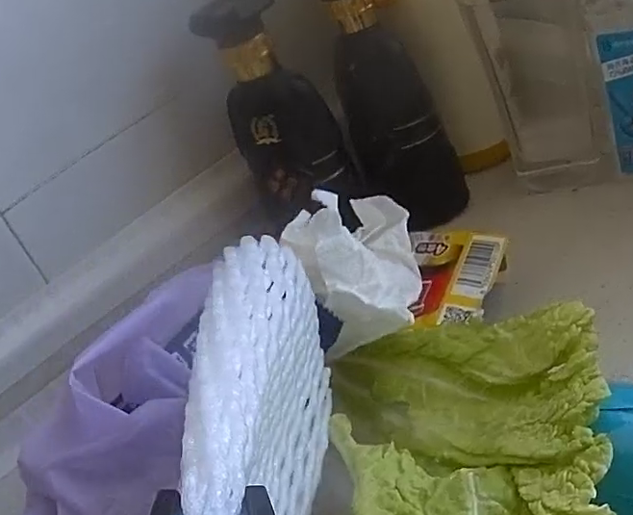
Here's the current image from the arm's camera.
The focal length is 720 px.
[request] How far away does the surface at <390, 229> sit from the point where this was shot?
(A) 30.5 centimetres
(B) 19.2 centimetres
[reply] A
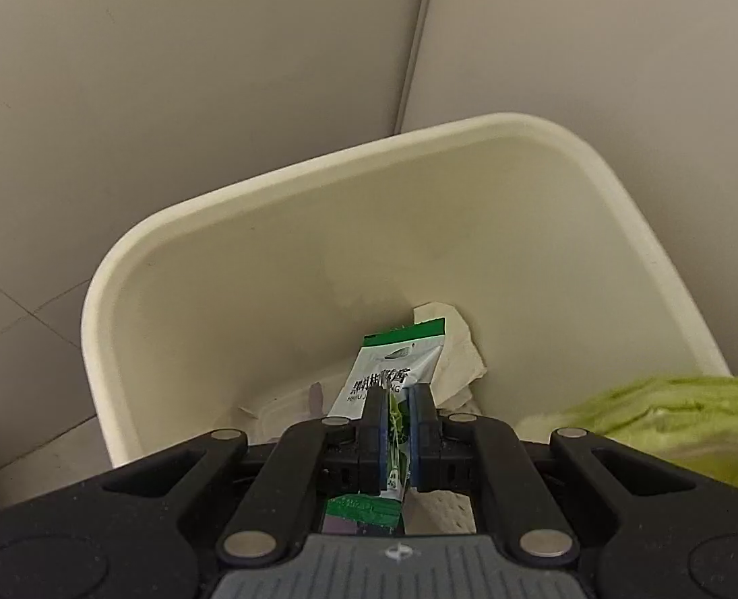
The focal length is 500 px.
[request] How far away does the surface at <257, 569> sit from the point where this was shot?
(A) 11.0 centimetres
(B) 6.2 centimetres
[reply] B
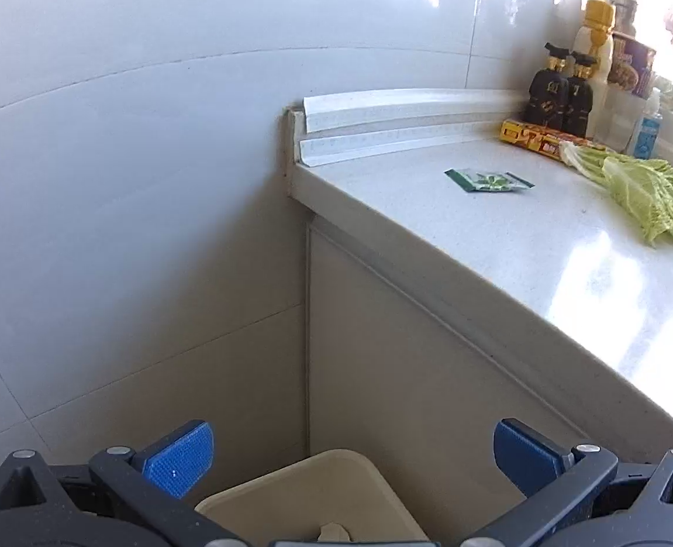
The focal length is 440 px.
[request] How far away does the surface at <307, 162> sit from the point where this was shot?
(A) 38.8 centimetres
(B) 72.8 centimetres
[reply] A
